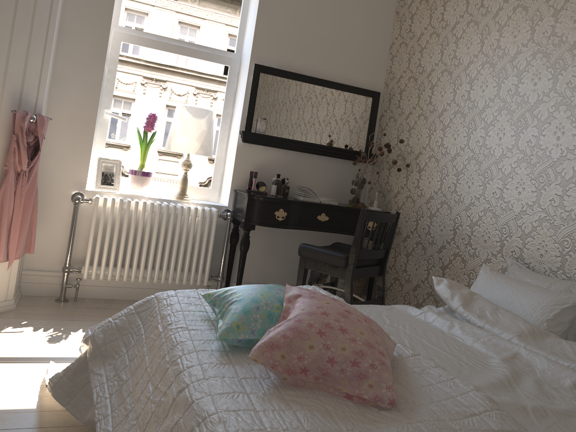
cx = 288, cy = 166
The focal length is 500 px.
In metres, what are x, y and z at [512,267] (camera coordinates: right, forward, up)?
(1.10, 2.43, -0.50)

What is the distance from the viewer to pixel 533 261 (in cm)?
244

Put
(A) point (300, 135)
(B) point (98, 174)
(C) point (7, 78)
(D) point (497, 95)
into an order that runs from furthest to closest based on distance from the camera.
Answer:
(A) point (300, 135) → (B) point (98, 174) → (D) point (497, 95) → (C) point (7, 78)

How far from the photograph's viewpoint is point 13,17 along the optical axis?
260 cm

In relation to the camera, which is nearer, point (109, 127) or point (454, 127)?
point (454, 127)

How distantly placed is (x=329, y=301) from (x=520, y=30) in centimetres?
212

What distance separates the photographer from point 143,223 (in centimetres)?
333

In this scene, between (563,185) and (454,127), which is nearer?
(563,185)

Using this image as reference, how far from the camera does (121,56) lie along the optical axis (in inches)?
137

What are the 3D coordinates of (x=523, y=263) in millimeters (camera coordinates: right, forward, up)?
(1184, 2491, -489)

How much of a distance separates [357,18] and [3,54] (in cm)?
245

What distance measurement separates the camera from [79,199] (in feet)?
10.1

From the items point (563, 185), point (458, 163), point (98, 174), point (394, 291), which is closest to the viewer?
point (563, 185)

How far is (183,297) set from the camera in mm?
1767

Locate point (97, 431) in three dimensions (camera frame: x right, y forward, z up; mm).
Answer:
(-523, 1360, -726)

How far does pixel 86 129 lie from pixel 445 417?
2.77m

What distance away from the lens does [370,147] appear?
11.7ft

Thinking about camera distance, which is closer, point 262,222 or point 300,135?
point 262,222

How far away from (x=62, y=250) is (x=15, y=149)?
0.82 meters

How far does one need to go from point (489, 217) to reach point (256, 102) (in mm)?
1747

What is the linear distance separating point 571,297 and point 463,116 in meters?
1.38

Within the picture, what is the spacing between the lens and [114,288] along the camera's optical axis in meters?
3.27

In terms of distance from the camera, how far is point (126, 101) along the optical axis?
350 centimetres
